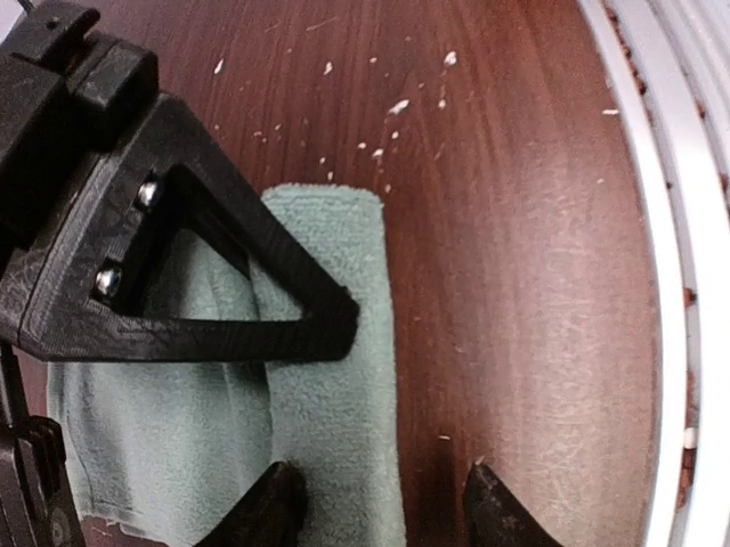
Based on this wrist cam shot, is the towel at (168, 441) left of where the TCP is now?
yes
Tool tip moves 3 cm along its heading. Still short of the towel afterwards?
no
